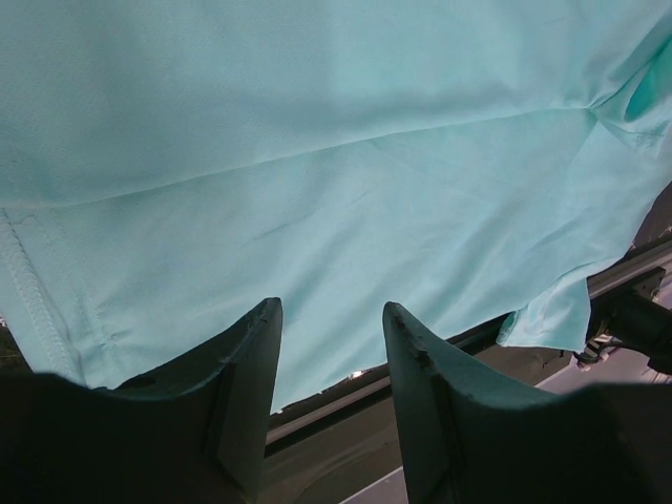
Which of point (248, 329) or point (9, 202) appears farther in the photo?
point (9, 202)

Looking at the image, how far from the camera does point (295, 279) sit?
25.3cm

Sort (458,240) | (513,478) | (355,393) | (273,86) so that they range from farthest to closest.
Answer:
(355,393), (458,240), (273,86), (513,478)

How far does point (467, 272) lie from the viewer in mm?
332

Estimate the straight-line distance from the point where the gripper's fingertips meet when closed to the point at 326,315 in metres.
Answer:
0.133

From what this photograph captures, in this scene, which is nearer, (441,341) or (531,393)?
(531,393)

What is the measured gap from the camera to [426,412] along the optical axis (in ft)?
0.271

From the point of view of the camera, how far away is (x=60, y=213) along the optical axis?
0.573 feet

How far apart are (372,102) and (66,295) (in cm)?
18.3

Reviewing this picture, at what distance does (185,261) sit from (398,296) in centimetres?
15.8

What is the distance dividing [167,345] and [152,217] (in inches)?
3.08

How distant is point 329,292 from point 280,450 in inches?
5.85

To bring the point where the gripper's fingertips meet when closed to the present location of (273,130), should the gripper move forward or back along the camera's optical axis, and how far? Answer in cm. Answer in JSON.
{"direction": "forward", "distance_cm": 5.6}

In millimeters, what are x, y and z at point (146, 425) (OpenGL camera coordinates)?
(-23, -21, -49)

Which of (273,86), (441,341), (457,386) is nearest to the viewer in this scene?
(457,386)

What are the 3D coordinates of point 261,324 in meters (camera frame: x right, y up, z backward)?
(-0.021, -0.019, -0.115)

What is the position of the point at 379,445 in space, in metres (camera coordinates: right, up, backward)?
(0.041, -0.185, -0.396)

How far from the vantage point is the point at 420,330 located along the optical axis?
0.365ft

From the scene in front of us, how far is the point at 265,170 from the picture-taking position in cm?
21.3

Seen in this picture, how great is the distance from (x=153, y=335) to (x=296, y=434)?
0.162 meters

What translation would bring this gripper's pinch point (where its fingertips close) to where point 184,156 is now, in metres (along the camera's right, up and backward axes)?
(-0.069, 0.065, -0.041)

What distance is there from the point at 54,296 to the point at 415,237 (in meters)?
0.215

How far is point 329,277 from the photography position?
26.6cm

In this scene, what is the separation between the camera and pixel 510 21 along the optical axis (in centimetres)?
24.6

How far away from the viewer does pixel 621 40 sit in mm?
299

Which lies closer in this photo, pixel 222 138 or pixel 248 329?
pixel 248 329

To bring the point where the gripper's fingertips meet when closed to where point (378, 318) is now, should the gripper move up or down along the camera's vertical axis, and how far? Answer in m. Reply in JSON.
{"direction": "down", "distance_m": 0.028}
